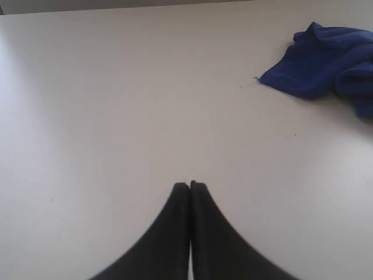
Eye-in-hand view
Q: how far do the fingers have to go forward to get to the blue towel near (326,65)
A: 0.305 meters
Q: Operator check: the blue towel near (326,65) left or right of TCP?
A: Right
